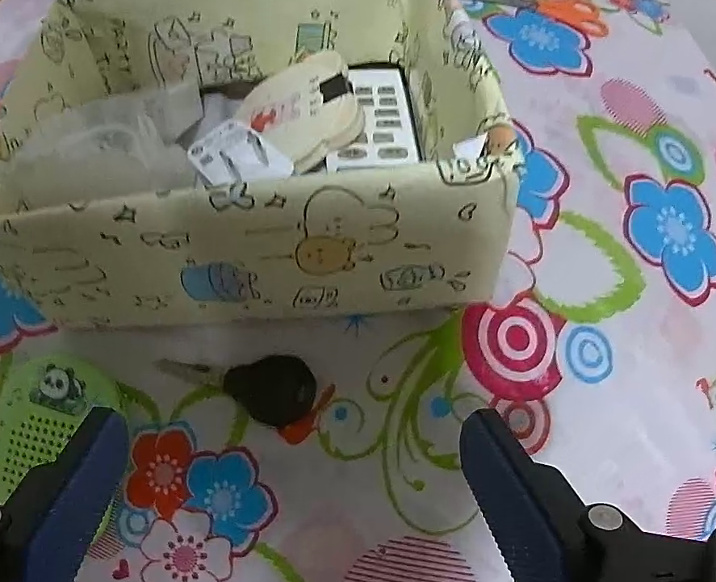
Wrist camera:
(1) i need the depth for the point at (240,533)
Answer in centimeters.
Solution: Approx. 18.1 cm.
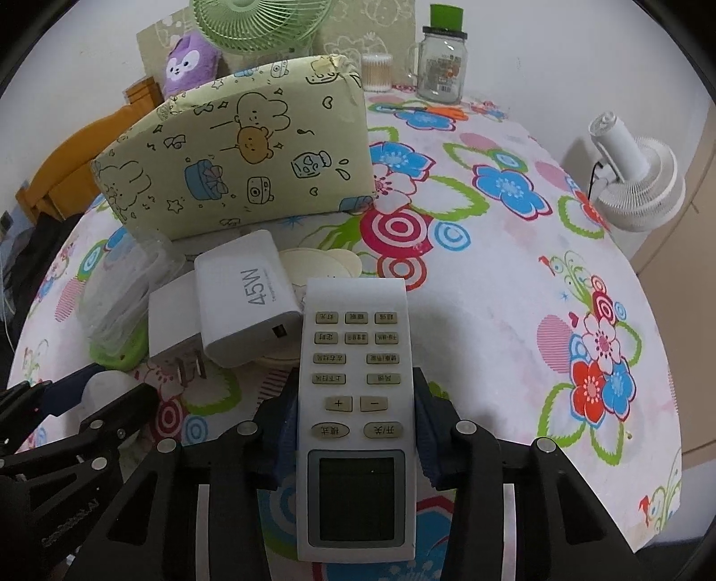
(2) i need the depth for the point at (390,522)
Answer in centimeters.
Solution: Approx. 7.1 cm.
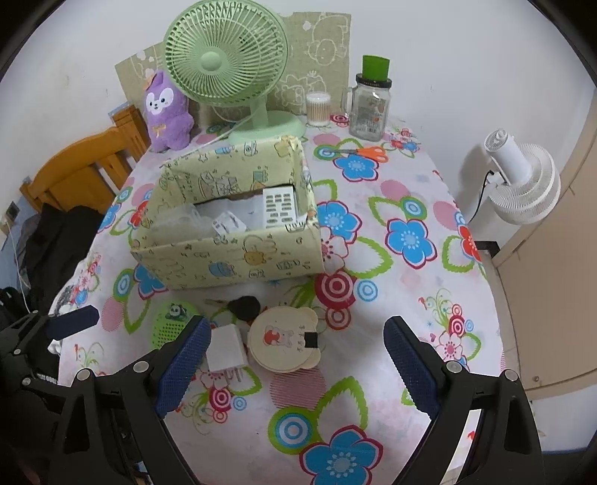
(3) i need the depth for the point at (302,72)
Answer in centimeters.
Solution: Approx. 41.4 cm.
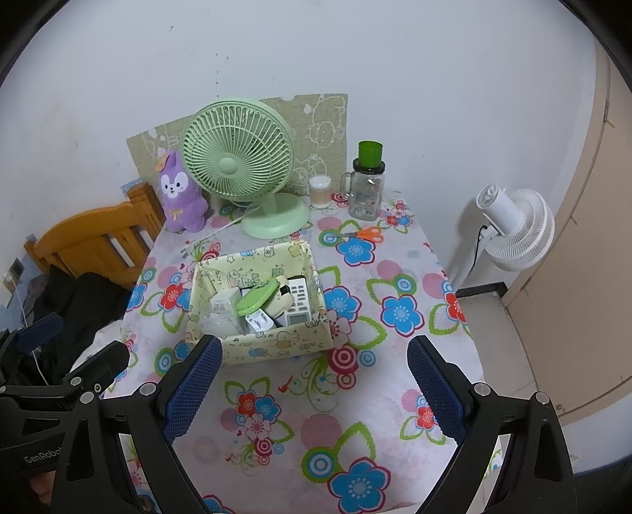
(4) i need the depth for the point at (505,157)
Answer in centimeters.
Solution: Approx. 56.6 cm.
